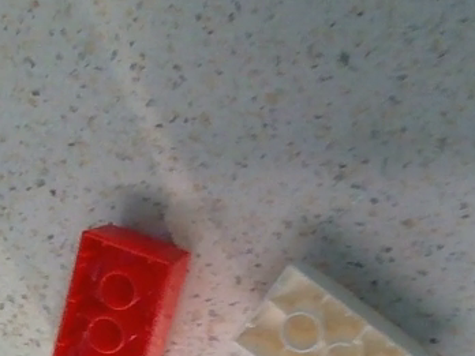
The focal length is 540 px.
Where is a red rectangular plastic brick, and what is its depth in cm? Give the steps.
Location: (115, 322)
Edge pixels: (63, 312), (165, 341)
Size in the image = sqrt((165 - 63)^2 + (341 - 312)^2) = 106 px
Real size: about 3.5 cm
Distance = focal length * real size / size in the image = 540 * 3.5 / 106 = 17.8 cm
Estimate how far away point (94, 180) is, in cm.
19.1
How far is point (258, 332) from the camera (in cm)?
16.8
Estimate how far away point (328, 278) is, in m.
0.178
